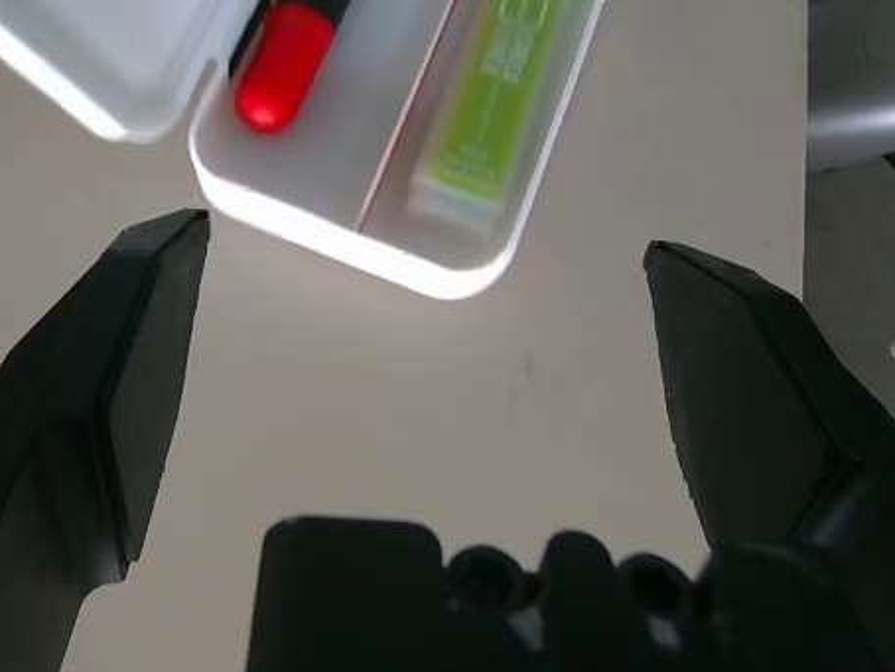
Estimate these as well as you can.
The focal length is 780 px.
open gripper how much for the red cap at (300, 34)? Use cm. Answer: 1.6cm
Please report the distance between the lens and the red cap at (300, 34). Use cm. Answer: 20.0cm
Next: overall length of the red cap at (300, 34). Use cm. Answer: 3.5cm
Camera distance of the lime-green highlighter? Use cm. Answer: 19.4cm
